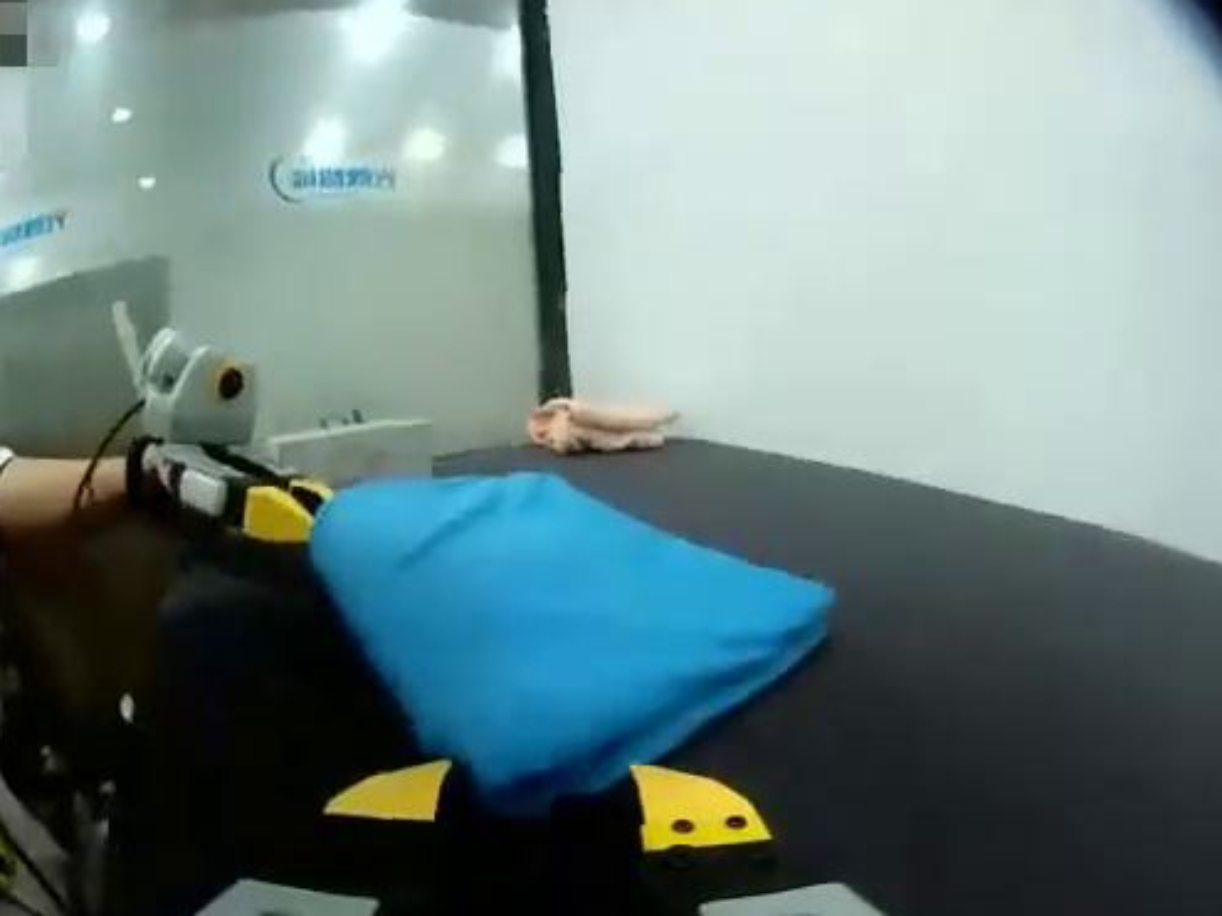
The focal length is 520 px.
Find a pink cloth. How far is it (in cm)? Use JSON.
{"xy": [601, 423], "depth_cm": 68.6}
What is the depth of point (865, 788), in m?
0.12
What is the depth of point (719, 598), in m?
0.19
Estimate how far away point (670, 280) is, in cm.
75.0
